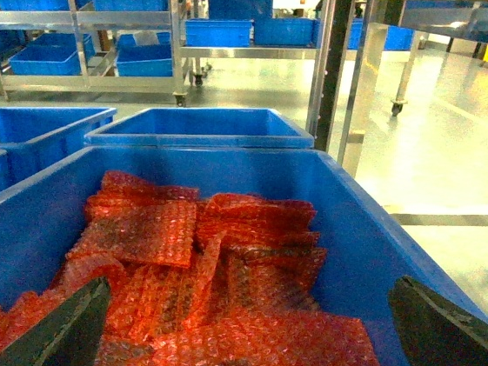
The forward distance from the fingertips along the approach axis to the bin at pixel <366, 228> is 17 cm.
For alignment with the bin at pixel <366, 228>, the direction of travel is right.
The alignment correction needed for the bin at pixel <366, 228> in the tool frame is 12 cm right and 9 cm down.
